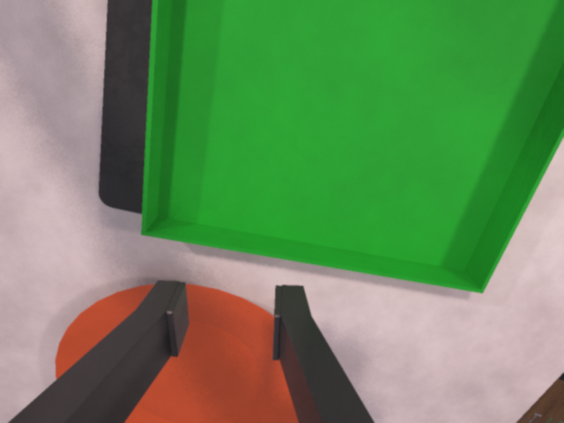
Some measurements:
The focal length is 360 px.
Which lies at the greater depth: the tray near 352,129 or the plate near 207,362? plate
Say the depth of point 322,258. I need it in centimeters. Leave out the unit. 28.8
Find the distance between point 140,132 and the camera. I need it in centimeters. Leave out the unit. 27.2
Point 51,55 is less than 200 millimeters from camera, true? Nope.
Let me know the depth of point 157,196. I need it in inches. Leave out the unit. 11.3
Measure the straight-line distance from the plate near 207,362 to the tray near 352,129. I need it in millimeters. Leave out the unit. 269
